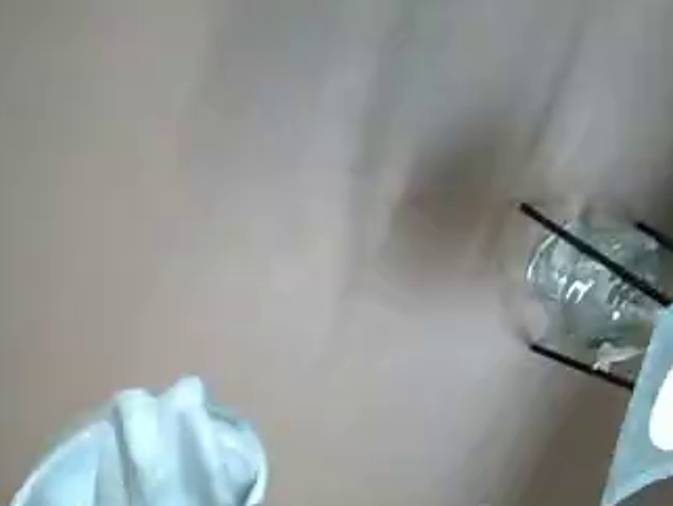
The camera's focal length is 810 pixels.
Please tell me the depth of the spot at (x=90, y=316) as seen from the camera. [centimeters]
38.6 cm

Identify the one closer to the camera: the spot at (x=120, y=224) or the spot at (x=414, y=283).
the spot at (x=120, y=224)

What's the camera's distance to the spot at (x=584, y=7), in centimeters?
47.7 cm

